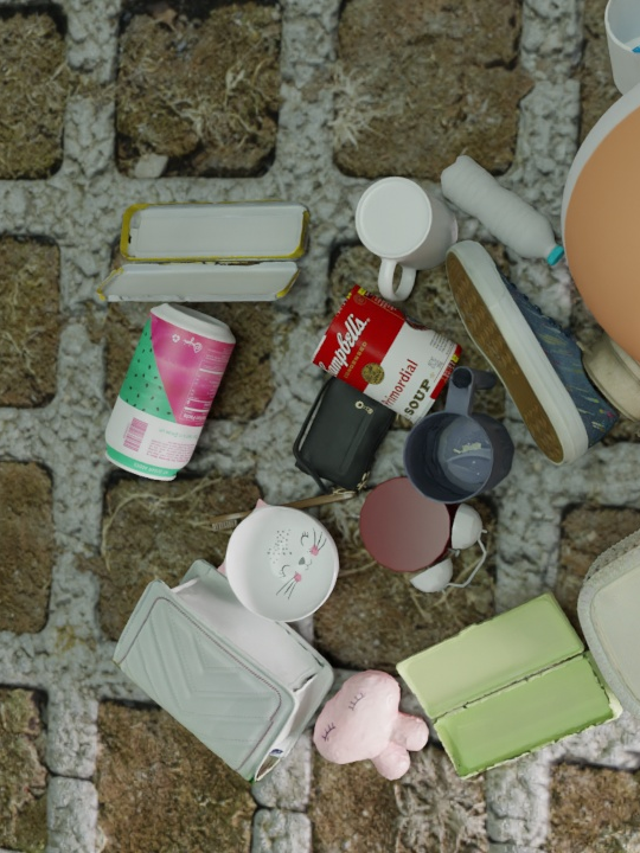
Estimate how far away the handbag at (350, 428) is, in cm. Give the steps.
Opposite edges: (369, 397), (321, 488)
True size ≈ 10.2 cm
Size in the image = √((369 - 321)² + (488 - 397)²) = 103 px
Focal length ≈ 1090 px
Depth = focal length × true size / size in the image = 1090 × 10.2 / 103 = 107.9 cm
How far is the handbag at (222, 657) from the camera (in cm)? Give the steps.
Opposite edges: (142, 594), (302, 733)
True size ≈ 21.4 cm
Size in the image = √((302 - 142)² + (733 - 594)²) = 212 px
Depth = focal length × true size / size in the image = 1090 × 21.4 / 212 = 110.0 cm
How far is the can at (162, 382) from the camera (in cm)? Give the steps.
Opposite edges: (199, 311), (136, 475)
True size ≈ 17.7 cm
Size in the image = √((199 - 136)² + (475 - 311)²) = 176 px
Depth = focal length × true size / size in the image = 1090 × 17.7 / 176 = 109.6 cm
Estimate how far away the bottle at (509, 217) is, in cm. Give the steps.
Opposite edges: (445, 167), (559, 260)
True size ≈ 13.9 cm
Size in the image = √((559 - 445)² + (260 - 167)²) = 147 px
Depth = focal length × true size / size in the image = 1090 × 13.9 / 147 = 103.1 cm
